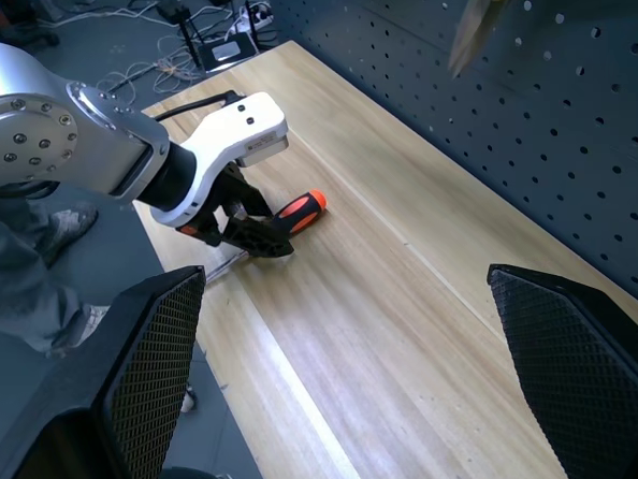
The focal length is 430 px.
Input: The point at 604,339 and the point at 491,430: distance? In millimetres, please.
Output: It's about 243 millimetres.
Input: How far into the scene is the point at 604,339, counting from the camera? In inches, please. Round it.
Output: About 3 inches from the camera.
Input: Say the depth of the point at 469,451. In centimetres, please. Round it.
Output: Looks like 27 centimetres.
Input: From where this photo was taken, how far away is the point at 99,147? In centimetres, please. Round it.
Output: The depth is 23 centimetres.
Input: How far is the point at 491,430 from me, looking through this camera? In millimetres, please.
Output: It's about 274 millimetres away.
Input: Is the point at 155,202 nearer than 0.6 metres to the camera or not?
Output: Yes.
